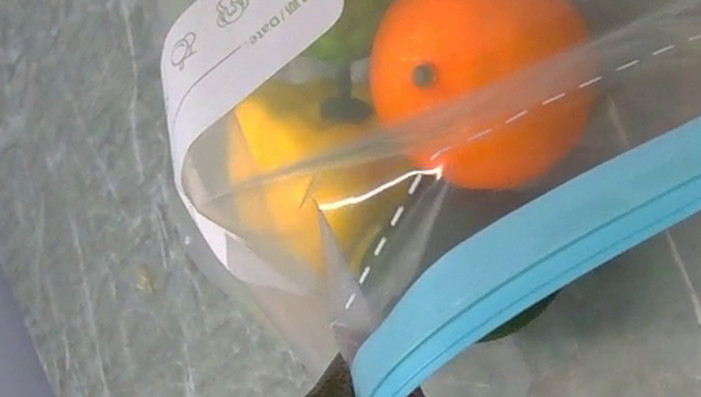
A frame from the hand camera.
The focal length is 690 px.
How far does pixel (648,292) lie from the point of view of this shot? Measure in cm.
I'd say 24.6 cm.
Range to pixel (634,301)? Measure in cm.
The camera is 24.9 cm from pixel (634,301).
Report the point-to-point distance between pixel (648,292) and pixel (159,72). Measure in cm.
Somewhere around 29.1 cm.
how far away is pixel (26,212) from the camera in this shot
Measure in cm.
About 53.9 cm from the camera.
